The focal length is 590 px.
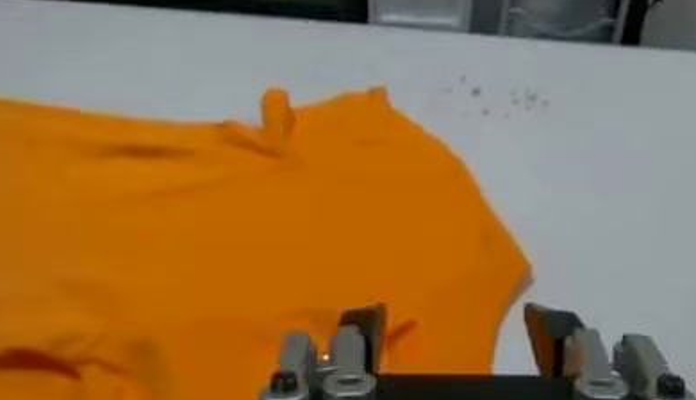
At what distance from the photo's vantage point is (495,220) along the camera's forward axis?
42.9 cm

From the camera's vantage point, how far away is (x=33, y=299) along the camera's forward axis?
384 mm

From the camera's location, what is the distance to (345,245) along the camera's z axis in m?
0.416

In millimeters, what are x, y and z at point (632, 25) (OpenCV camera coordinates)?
(877, -537, 1683)

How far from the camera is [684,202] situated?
44.0cm

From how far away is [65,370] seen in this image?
0.340 m

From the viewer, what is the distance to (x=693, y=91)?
1.970 feet

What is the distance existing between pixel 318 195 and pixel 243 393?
0.183 m

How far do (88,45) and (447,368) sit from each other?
599 mm

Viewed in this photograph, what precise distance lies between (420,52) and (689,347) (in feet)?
1.535

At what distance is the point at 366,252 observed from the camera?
407 millimetres

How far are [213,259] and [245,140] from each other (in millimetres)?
146

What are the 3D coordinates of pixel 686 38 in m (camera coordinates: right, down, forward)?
(1.138, -0.544, 1.811)

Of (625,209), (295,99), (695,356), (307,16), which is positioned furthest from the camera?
(307,16)

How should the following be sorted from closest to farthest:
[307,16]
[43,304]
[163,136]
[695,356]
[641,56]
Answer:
[695,356]
[43,304]
[163,136]
[641,56]
[307,16]

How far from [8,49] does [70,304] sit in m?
0.467

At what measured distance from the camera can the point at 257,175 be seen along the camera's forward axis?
1.605 feet

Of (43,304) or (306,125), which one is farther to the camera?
(306,125)

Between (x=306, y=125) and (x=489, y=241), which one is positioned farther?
(x=306, y=125)

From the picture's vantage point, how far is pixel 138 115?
1.886ft

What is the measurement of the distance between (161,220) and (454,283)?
0.710 ft

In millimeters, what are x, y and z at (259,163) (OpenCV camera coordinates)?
(-72, -31, 504)

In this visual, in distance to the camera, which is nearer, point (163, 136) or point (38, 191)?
point (38, 191)
